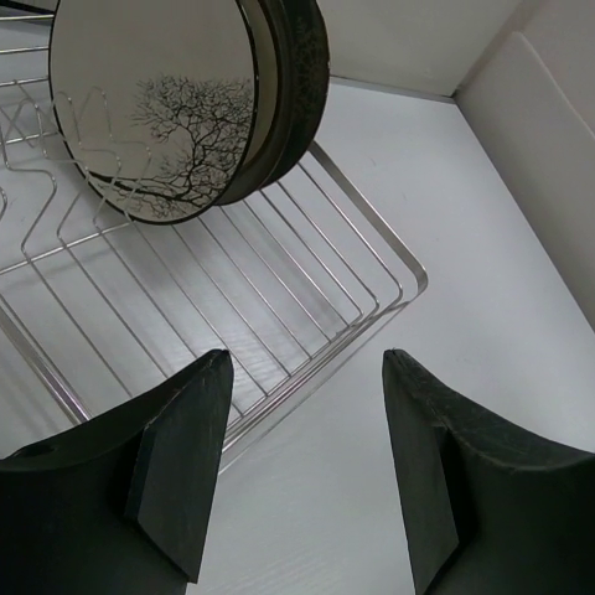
To be in line with the plate at pixel column 174, row 65, the fingertips should slide 10.7 cm left.
Laterally, the rack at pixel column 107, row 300 lies away from the gripper tips by 17.2 cm left.
Ignoring sideways offset, the rack is ahead of the fingertips along the approach axis by 17.1 cm.
